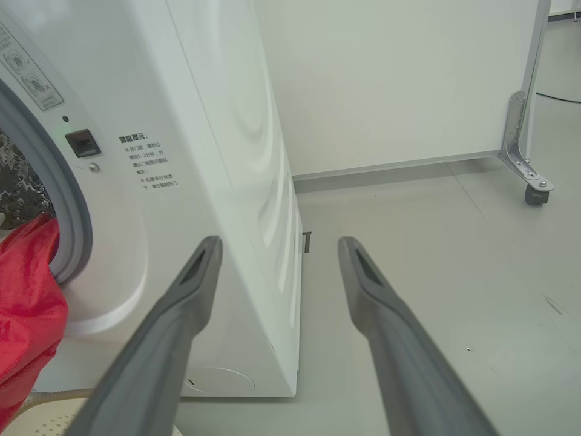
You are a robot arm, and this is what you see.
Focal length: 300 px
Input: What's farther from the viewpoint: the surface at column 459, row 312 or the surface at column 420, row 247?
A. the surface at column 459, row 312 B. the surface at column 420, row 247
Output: B
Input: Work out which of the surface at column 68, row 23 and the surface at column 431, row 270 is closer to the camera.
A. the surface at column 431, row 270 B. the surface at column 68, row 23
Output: B
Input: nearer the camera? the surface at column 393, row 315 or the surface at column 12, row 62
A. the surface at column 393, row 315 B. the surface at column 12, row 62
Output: A
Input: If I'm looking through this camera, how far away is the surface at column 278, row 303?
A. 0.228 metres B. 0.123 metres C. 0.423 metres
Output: C
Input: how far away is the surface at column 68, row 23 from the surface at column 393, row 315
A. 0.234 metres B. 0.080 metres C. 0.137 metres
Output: A
